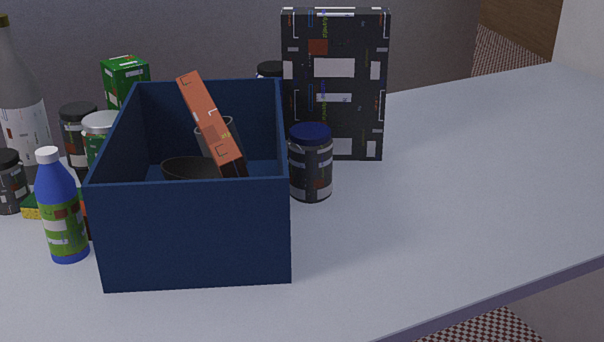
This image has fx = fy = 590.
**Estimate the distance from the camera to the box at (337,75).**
Roughly 107.4 centimeters.

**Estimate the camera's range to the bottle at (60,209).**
Maybe 83.1 centimeters.

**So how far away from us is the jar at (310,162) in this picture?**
It's roughly 97.3 centimeters from the lens.

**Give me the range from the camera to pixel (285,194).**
Depth: 76.0 centimeters.

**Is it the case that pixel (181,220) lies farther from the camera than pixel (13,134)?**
Nope

